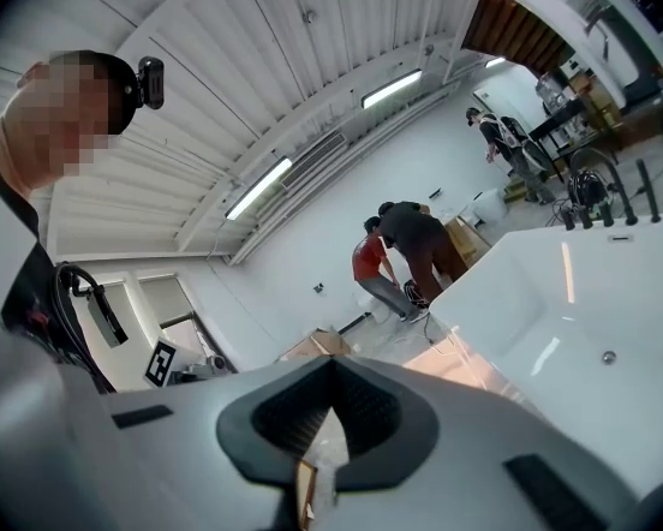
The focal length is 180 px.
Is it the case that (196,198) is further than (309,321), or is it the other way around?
(309,321)

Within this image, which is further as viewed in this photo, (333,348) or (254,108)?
(333,348)

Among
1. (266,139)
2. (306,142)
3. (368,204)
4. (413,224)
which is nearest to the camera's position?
(413,224)

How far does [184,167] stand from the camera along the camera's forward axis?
1407 mm

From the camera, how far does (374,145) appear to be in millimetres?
2944

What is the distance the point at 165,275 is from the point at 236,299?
3.699 ft

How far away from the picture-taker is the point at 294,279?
3.293 m

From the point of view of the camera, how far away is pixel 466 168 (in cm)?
272.5

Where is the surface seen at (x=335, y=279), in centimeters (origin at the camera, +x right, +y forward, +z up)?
(7.3, 317.7, -24.2)

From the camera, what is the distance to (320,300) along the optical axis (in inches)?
127.08

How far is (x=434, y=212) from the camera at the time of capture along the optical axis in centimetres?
289.7

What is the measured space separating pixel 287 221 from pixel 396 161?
91.53 inches

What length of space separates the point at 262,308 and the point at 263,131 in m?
2.731

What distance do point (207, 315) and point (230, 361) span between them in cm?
68.5

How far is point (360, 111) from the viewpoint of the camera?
2.099 meters

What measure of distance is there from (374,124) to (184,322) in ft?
14.722

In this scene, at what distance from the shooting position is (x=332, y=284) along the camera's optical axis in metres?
3.187

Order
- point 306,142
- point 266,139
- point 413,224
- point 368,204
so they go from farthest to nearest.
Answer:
point 368,204 → point 306,142 → point 266,139 → point 413,224

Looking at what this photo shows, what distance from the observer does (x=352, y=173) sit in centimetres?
310.3

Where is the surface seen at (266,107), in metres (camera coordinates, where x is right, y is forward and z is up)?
(-0.674, 1.447, 1.610)

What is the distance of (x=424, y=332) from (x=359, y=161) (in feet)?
9.796

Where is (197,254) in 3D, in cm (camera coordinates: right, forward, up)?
(-201.1, 238.3, 16.4)
